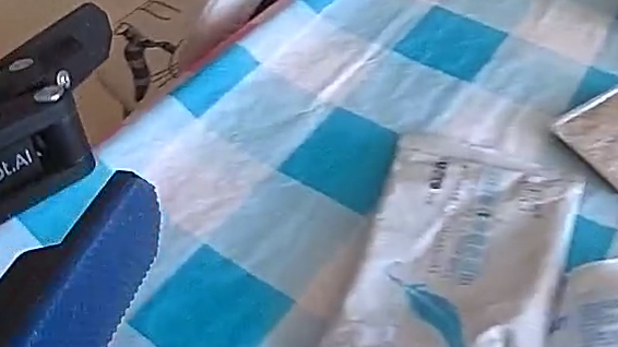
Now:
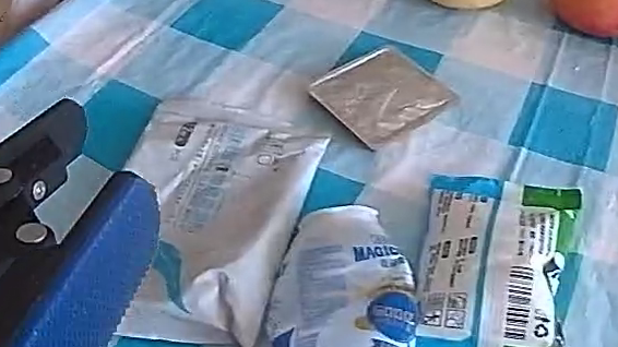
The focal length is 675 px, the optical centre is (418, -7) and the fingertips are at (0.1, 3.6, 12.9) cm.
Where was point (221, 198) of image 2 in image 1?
[487, 246]
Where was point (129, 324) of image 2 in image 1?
out of view
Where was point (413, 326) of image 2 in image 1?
out of view
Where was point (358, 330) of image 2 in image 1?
out of view
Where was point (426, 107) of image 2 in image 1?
out of view
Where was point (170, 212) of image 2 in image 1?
[433, 261]
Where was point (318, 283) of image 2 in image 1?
[602, 337]
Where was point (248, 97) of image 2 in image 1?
[489, 134]
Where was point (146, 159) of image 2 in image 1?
[401, 203]
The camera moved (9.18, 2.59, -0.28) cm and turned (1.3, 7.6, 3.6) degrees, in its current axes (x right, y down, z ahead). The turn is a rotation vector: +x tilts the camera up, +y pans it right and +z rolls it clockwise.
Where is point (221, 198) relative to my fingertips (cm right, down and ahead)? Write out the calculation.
Same point in image 1: (487, 246)
Lens distortion: too large to triangulate
Estimated depth ≈ 29.5 cm
Right of the camera ≈ -9.2 cm
Down from the camera ≈ 9.5 cm
From the fingertips = (right, down, depth) − fingertips = (-9.2, 9.5, 29.5) − (0.1, 3.6, 12.9) = (-9.3, 5.9, 16.6) cm
Between the fingers? no
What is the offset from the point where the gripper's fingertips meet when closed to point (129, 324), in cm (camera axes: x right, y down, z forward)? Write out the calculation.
Same point in image 1: out of view, so can't triangulate
Estimated depth ≈ 23.6 cm
Right of the camera ≈ -12.0 cm
Down from the camera ≈ 13.7 cm
From the fingertips = (right, down, depth) − fingertips = (-12.0, 13.7, 23.6) − (0.1, 3.6, 12.9) = (-12.1, 10.1, 10.7) cm
Between the fingers? no
